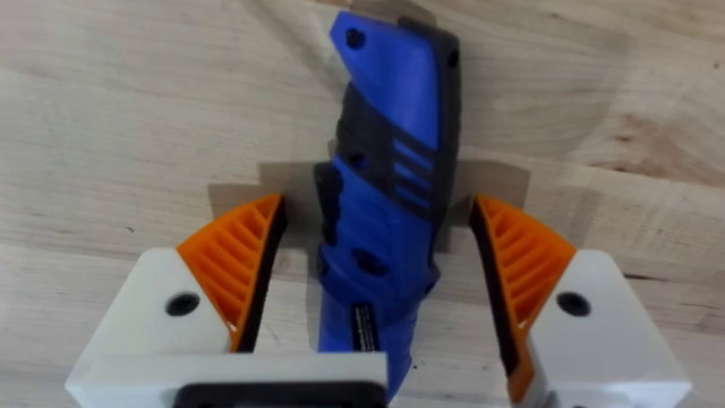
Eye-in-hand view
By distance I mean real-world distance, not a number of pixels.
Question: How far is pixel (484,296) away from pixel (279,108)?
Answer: 155 mm

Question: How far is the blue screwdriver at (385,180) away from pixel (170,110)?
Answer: 101 mm

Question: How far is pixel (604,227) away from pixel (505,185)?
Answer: 63 mm

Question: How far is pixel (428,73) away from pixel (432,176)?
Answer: 46 mm

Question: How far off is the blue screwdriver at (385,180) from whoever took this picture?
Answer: 157 mm

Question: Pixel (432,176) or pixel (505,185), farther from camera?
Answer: pixel (505,185)

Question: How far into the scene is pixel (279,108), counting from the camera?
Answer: 182 mm

